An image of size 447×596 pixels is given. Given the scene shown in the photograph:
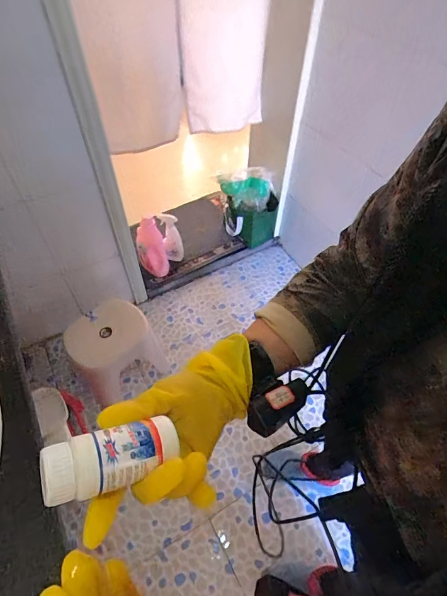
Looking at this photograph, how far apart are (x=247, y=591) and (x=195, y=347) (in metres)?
0.776

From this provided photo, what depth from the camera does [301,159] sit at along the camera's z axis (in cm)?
144.7

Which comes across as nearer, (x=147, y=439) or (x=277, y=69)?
(x=147, y=439)

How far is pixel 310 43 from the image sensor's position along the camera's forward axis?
109.4 centimetres

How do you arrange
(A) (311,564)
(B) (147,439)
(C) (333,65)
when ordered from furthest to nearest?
(C) (333,65) > (A) (311,564) > (B) (147,439)

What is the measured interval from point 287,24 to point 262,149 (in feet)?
1.424

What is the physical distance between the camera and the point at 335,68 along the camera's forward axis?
124.1cm

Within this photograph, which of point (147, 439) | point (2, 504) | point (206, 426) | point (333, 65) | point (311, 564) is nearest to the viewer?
point (147, 439)

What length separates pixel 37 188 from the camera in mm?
1117

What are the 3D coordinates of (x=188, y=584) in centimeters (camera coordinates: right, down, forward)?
(-9.7, 79.6, 97.4)

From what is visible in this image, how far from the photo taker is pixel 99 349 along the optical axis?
1.156m

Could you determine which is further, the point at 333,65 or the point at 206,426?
the point at 333,65

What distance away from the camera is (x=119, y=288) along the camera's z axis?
1460 mm

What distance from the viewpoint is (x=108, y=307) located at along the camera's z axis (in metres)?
1.198

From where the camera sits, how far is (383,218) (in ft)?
0.999

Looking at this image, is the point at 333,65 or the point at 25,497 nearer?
the point at 25,497

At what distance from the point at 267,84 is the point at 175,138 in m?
0.396

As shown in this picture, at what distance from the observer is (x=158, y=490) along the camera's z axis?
0.814 ft

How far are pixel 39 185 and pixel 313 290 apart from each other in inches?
41.28

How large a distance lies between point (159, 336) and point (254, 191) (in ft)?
2.374

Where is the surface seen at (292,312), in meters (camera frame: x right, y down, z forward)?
(0.076, 0.016, 0.385)

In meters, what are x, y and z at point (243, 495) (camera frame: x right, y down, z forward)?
(0.065, 0.629, 1.117)

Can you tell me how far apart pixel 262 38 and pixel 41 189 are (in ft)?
3.234
